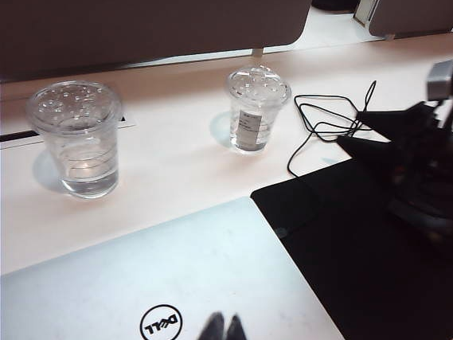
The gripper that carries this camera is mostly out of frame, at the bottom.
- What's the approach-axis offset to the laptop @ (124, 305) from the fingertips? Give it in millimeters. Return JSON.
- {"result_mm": 194}
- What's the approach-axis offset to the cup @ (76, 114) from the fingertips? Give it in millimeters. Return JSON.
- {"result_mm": 310}
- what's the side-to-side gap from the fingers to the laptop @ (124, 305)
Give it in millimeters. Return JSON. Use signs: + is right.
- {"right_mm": -130}
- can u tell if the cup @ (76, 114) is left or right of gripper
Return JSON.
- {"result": "left"}
